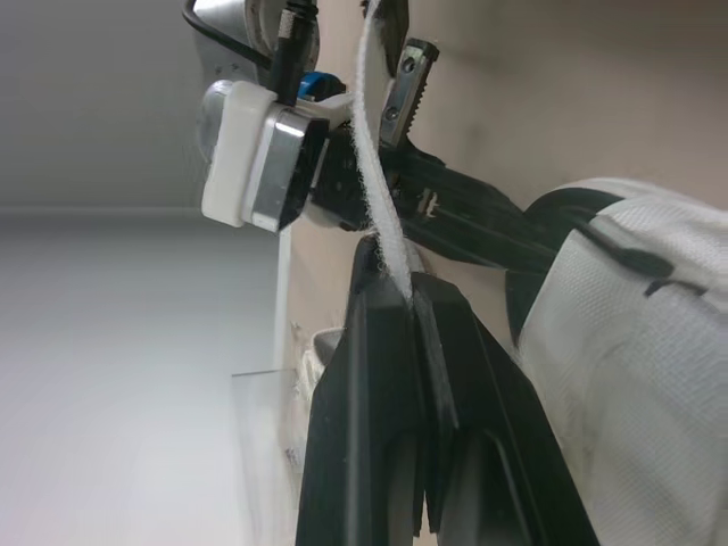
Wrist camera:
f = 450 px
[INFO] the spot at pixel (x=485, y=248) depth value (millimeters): 169
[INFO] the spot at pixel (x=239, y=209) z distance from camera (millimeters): 142
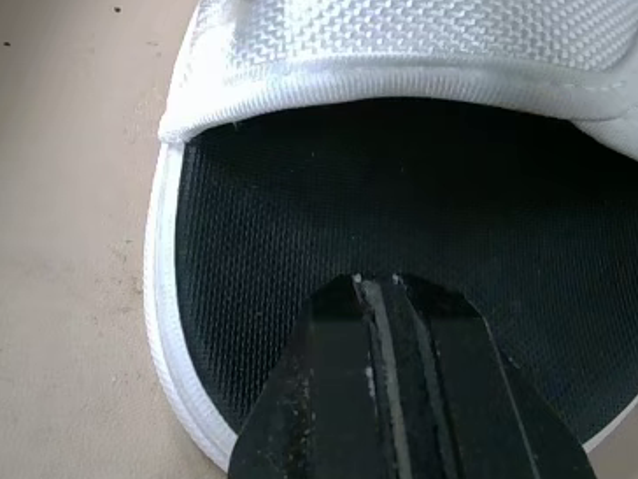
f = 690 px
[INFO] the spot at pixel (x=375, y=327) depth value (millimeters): 73
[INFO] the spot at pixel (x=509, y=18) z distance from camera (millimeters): 94
